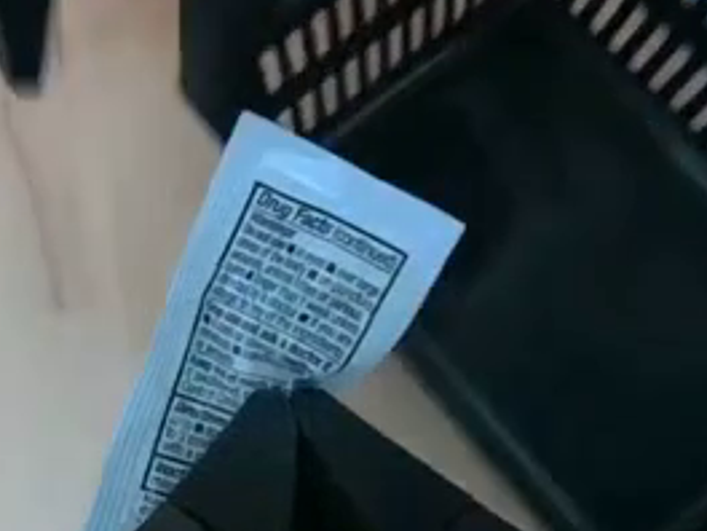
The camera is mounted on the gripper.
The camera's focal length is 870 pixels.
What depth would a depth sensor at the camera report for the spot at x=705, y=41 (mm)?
210
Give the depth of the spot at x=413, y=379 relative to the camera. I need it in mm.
218
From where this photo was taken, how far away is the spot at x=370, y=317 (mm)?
105
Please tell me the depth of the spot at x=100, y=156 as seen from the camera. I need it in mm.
230
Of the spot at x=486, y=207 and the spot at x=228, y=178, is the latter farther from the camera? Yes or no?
No.
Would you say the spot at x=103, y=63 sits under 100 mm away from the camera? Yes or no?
No.
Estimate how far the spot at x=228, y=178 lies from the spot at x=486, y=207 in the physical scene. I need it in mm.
134
